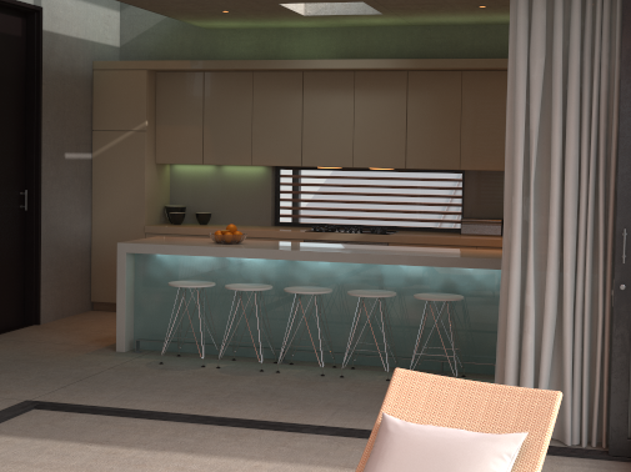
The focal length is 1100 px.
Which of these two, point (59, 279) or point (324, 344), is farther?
point (59, 279)

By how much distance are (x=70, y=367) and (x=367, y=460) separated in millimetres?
4784

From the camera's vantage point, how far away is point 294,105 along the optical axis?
1092 cm

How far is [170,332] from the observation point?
867cm

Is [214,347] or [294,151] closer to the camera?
[214,347]

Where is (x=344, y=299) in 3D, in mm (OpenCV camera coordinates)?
(226, 496, 8725)

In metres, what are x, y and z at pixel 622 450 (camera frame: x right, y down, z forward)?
(1.70, 1.19, 6.15)

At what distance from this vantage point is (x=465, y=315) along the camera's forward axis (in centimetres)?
848

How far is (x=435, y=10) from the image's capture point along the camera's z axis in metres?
9.76

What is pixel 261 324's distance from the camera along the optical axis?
335 inches

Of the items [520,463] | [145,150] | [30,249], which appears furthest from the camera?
[145,150]

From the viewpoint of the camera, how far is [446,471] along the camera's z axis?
12.6 feet

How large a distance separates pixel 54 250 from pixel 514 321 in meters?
5.60

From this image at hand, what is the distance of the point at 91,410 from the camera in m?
7.04

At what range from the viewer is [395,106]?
10.6 metres

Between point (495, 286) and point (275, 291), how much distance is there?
5.76 ft

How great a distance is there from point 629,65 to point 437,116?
4.57 metres

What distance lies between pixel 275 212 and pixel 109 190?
1.73 m

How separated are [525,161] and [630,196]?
690 mm

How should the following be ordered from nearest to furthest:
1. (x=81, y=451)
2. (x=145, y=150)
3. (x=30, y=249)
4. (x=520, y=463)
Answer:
1. (x=520, y=463)
2. (x=81, y=451)
3. (x=30, y=249)
4. (x=145, y=150)

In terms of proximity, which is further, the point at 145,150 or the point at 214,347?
the point at 145,150

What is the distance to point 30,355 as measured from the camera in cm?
888

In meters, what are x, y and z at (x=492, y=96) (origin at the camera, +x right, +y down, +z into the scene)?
(1.67, -1.32, 10.39)
